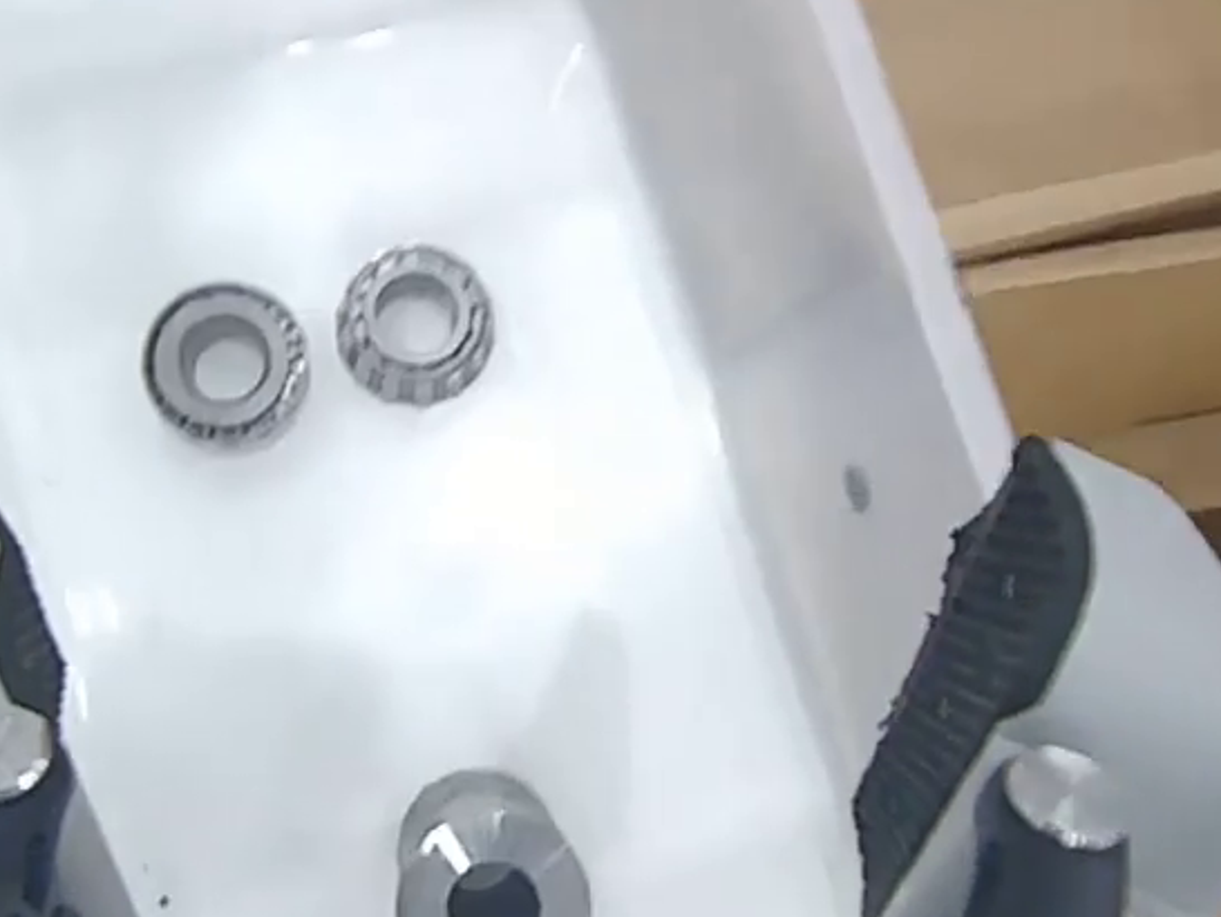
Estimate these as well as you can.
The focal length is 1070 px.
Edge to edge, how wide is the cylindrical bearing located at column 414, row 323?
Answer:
3.7 cm
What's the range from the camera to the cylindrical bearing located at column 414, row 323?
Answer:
25.9 cm
